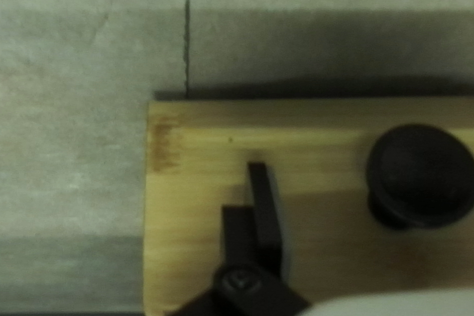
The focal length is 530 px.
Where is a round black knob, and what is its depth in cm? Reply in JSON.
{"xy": [422, 173], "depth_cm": 15.9}
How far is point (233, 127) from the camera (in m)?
0.176
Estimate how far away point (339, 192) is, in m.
0.167
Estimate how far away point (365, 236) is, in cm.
16.2
